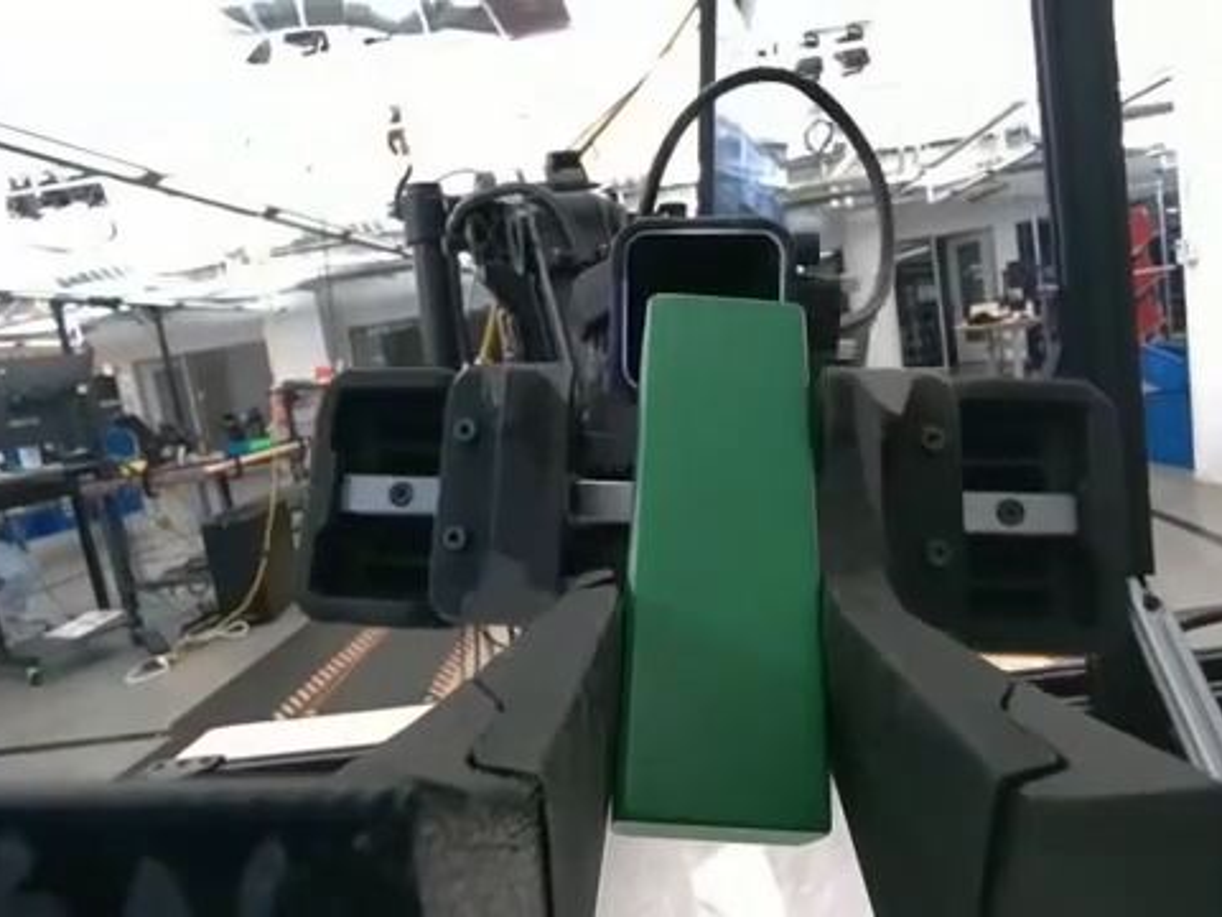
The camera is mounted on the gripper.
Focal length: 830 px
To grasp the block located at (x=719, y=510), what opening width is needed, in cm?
2.4 centimetres
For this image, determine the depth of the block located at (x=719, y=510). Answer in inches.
4.2 inches
